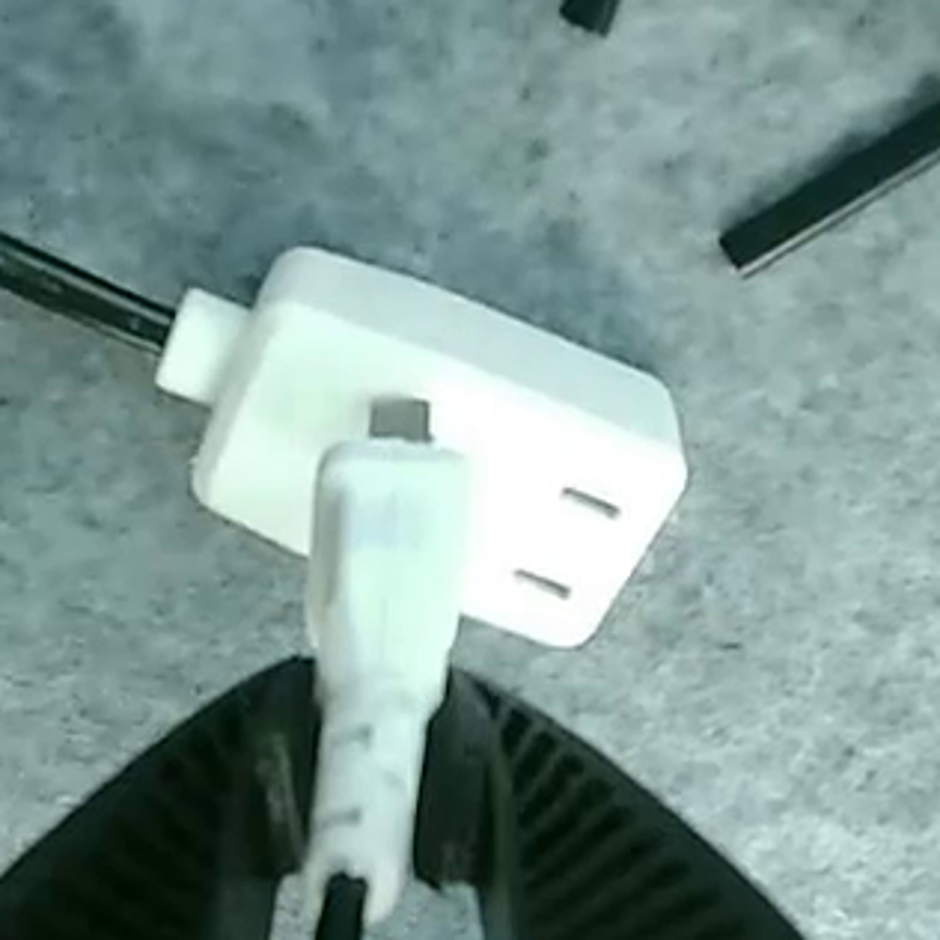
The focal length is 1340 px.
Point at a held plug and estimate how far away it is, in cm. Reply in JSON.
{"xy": [385, 584], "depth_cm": 11.4}
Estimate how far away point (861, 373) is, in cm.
15.5
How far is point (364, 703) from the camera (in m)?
0.112
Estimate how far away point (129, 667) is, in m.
0.177
